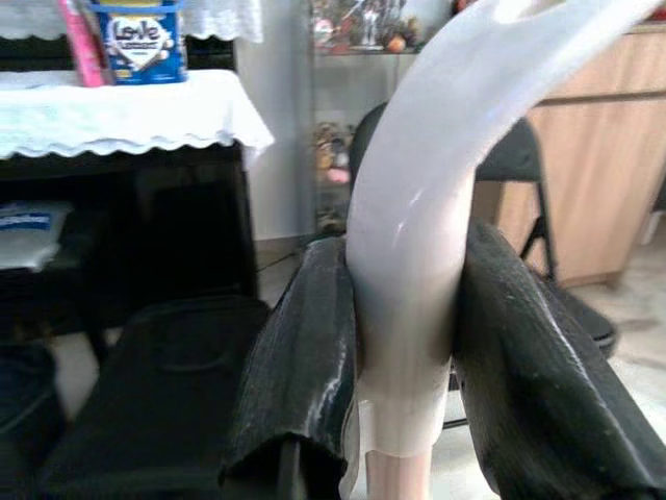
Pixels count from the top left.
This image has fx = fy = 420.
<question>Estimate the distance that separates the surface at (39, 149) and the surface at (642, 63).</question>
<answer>Around 148.0 cm.</answer>
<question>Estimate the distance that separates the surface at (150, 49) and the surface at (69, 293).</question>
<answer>Around 53.5 cm.</answer>
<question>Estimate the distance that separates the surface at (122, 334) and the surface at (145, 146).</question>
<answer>Around 45.0 cm.</answer>
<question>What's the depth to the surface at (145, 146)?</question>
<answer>Around 83.9 cm.</answer>
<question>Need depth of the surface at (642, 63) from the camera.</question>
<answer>Around 114.9 cm.</answer>
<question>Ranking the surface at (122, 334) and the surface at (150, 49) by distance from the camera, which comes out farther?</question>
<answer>The surface at (122, 334).</answer>
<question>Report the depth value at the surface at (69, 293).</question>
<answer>Around 89.1 cm.</answer>
